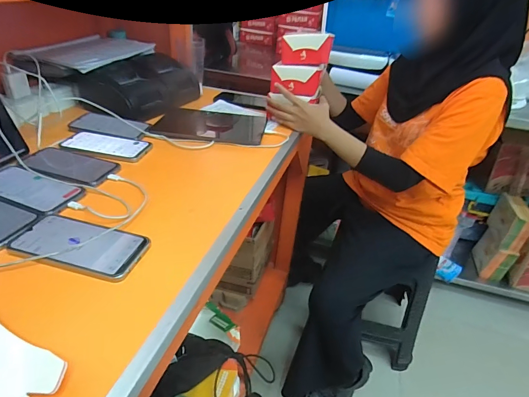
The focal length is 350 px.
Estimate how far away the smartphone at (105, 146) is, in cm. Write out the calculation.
Opposite edges: (64, 140), (146, 153)
Real span across the line of sight ~ 16.9 cm
Apparent span = sqrt((146 - 64)**2 + (153 - 140)**2) = 83 px
Distance from the camera = focal length * real span / apparent span = 350 * 16.9 / 83 = 71.3 cm
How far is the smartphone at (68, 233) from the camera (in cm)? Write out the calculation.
Opposite edges: (20, 235), (136, 263)
Real span across the line of sight ~ 16.0 cm
Apparent span = sqrt((136 - 20)**2 + (263 - 235)**2) = 119 px
Distance from the camera = focal length * real span / apparent span = 350 * 16.0 / 119 = 47.1 cm
